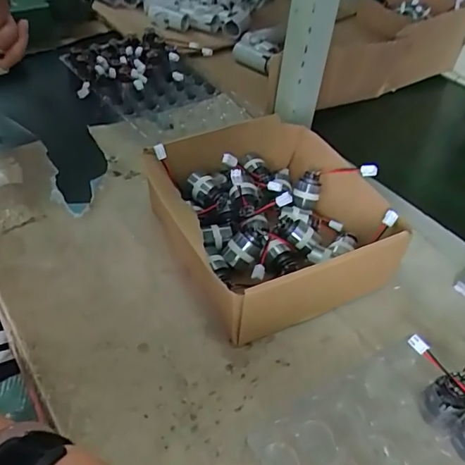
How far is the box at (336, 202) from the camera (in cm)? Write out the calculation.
Endpoints: (177, 258), (362, 177)
Physical size ~ 20.4 cm
Apparent size = sqrt((362 - 177)**2 + (258 - 177)**2) = 202 px
Focal length ~ 480 px
Distance from the camera = focal length * physical size / apparent size = 480 * 20.4 / 202 = 48.5 cm
